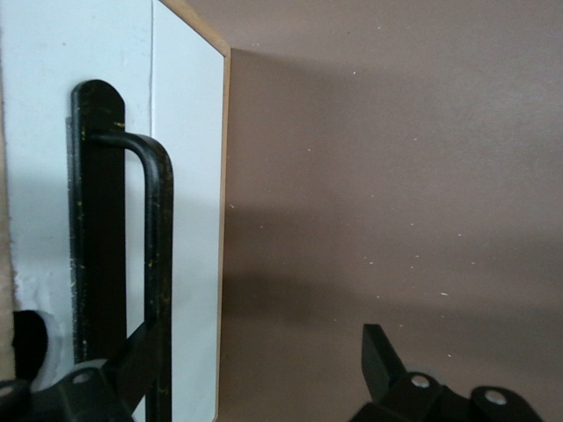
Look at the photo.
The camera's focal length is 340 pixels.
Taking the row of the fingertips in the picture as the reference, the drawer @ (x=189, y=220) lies above it.
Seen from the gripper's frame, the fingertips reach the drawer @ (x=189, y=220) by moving 57 mm to the left, 51 mm up and 83 mm forward.
